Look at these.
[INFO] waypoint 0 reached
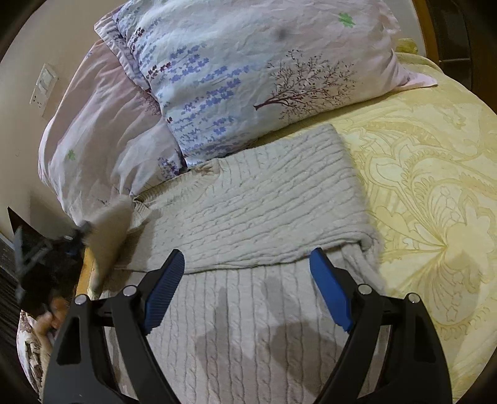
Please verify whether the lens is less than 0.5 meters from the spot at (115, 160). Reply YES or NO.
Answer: YES
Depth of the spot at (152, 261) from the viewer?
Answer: 0.212 meters
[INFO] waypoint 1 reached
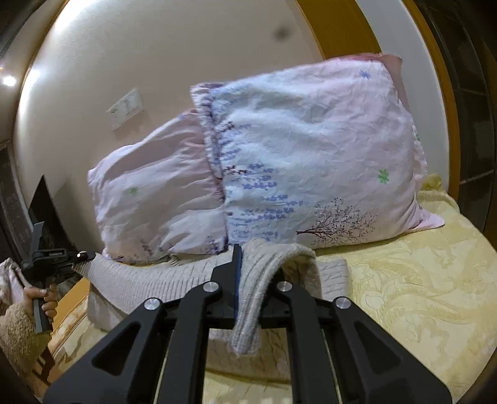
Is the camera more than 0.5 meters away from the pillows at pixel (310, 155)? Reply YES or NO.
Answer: NO
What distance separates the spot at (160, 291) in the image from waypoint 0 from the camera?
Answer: 0.078 meters
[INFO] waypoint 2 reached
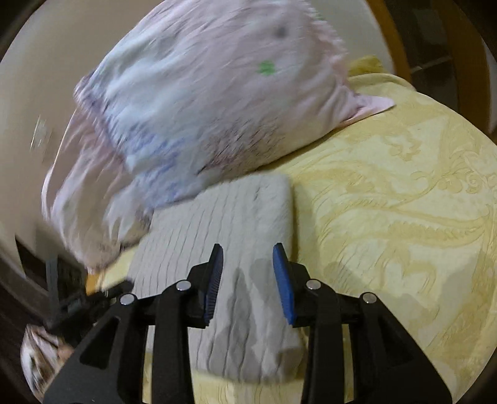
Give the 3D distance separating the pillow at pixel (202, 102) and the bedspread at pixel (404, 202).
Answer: 0.257 meters
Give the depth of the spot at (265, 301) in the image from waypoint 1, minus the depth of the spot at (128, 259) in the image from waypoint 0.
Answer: -0.168 meters
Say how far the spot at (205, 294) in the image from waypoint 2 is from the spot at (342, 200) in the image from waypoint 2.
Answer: 0.165 meters
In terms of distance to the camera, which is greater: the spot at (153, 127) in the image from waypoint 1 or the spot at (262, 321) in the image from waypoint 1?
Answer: the spot at (153, 127) in the image from waypoint 1
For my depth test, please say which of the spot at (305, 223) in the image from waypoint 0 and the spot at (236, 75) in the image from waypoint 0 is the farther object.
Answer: the spot at (236, 75) in the image from waypoint 0
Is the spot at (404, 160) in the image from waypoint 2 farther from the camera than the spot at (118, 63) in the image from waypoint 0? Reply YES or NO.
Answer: NO
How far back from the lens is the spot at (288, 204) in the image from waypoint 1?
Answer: 0.312 meters
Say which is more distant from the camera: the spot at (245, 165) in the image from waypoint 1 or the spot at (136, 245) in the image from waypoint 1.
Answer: the spot at (136, 245) in the image from waypoint 1
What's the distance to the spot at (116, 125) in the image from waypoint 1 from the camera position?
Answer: 0.509 meters
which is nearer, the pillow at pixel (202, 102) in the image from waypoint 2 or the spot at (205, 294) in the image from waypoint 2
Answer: the spot at (205, 294) in the image from waypoint 2
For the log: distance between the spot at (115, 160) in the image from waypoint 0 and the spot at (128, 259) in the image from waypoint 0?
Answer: 0.190 meters
